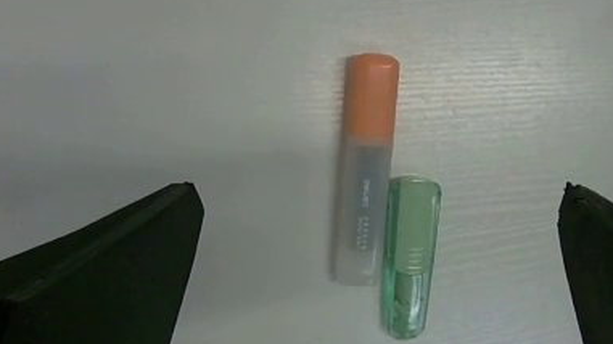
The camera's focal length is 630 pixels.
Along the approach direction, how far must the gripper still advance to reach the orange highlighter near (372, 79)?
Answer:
Depth-wise, along the approach, the orange highlighter near (372, 79) lies in front of the fingers by 13.5 cm.
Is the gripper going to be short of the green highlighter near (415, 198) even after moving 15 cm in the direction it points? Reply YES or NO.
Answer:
NO
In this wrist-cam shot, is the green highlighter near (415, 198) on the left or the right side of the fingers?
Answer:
The green highlighter near (415, 198) is positioned to the gripper's right.
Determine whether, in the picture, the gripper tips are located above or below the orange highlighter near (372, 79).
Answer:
The gripper tips appear below the orange highlighter near (372, 79) in the picture.
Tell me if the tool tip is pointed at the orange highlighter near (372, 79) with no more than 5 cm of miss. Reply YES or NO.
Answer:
NO
